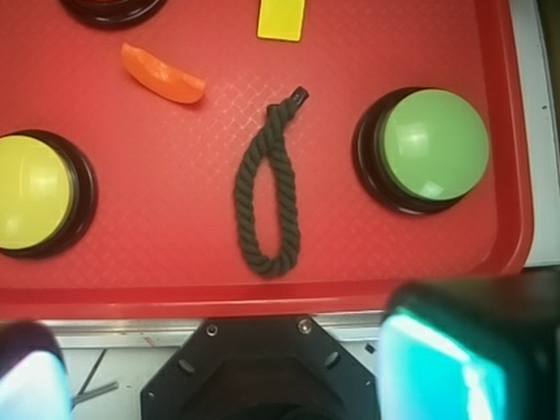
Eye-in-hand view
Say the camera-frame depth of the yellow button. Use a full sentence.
The yellow button lies at roughly 0.245 meters from the camera.
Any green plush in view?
No
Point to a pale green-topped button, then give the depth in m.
(432, 148), 0.281 meters
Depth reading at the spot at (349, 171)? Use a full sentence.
Seen from the camera, the spot at (349, 171) lies at a depth of 0.309 meters.
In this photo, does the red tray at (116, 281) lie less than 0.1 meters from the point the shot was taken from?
No
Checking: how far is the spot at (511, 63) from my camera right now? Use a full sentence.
The spot at (511, 63) appears at a camera distance of 0.315 meters.
